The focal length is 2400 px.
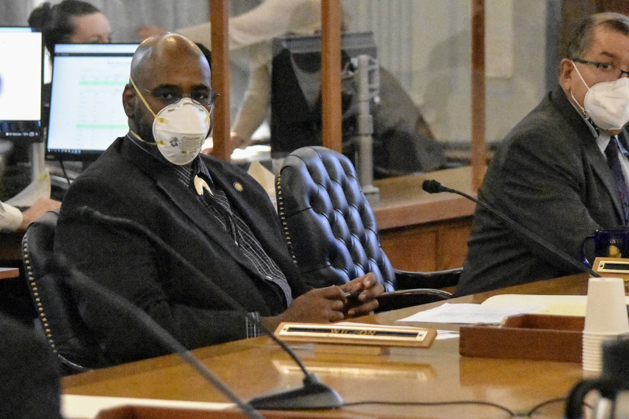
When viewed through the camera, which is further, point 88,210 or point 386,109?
point 386,109

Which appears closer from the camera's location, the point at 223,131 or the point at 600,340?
the point at 600,340

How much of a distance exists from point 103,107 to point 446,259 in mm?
2651

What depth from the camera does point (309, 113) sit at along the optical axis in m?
9.66

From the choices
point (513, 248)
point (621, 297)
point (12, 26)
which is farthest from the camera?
point (12, 26)

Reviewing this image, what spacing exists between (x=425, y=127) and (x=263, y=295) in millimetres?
5772

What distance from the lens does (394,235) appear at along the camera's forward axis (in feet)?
33.3

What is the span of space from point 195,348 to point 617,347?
2869mm

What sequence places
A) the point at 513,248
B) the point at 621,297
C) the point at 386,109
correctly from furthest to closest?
1. the point at 386,109
2. the point at 513,248
3. the point at 621,297

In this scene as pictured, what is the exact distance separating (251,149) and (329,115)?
0.38 metres

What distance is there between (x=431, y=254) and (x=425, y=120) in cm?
95

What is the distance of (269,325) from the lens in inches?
203

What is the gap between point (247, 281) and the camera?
217 inches

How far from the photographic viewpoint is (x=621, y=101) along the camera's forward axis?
694 cm

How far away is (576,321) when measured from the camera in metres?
4.21

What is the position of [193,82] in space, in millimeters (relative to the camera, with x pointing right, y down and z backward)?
(-291, -306, -5764)

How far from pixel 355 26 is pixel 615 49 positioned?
310 centimetres

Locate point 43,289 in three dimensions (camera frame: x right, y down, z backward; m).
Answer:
(-0.57, 0.17, -5.01)

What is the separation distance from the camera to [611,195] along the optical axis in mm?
6882

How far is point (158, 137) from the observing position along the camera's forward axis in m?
5.57

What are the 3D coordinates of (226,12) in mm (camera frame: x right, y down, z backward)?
(-334, -745, -9061)

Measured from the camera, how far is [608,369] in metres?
2.15

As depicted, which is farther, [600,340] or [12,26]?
[12,26]
